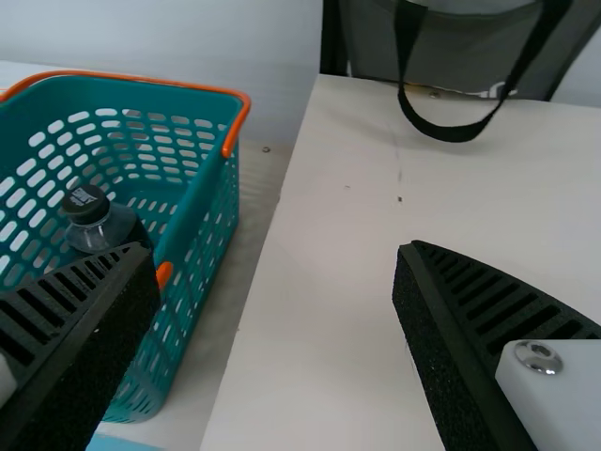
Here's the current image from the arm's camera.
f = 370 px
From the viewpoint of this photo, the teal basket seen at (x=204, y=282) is 43 centimetres away.
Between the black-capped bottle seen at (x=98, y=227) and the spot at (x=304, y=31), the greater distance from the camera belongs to the spot at (x=304, y=31).
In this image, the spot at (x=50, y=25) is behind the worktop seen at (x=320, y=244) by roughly 40 centimetres.
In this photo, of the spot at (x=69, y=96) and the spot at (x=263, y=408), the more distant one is the spot at (x=69, y=96).
